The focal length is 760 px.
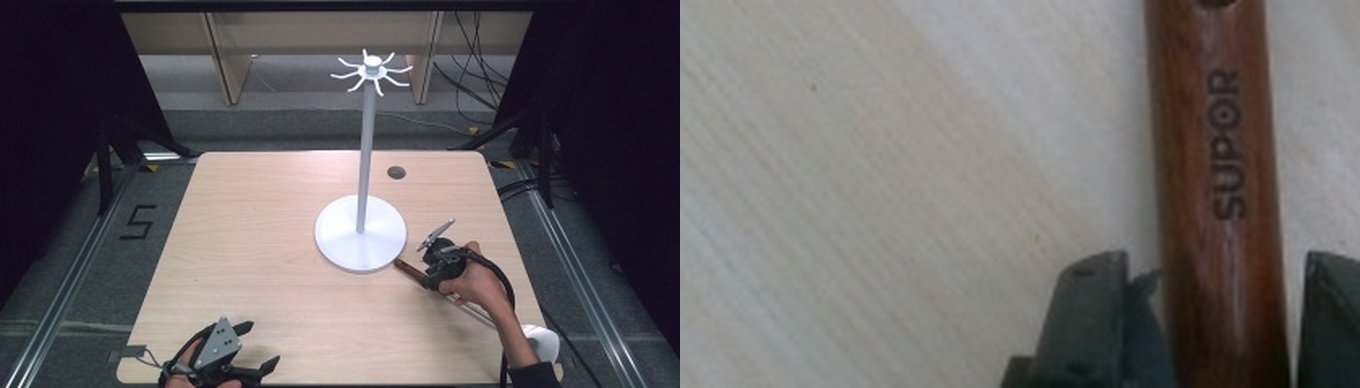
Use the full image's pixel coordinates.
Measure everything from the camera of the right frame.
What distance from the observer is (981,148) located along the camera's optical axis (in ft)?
0.429

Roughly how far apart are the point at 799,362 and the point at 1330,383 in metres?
0.086

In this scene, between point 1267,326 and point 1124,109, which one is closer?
point 1267,326

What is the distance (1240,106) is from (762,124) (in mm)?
80

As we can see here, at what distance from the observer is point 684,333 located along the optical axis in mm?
133

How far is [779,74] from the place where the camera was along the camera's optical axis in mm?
138

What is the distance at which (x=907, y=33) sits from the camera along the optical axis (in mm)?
136

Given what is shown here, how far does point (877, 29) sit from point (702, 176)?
0.038 meters

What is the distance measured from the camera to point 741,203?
0.135 m

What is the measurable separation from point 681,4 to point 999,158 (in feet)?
0.197

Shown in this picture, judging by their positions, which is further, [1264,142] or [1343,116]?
[1343,116]

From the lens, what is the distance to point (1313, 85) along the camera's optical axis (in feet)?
0.408

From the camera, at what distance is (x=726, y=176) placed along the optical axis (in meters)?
0.136

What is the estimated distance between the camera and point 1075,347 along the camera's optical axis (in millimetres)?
76

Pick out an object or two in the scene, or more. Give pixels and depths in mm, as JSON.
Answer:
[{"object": "dark wooden handle", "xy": [1222, 194], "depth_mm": 93}]

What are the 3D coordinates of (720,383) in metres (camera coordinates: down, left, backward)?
(0.031, 0.048, -0.131)

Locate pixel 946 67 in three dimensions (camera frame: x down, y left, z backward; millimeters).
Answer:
(-21, 12, -134)
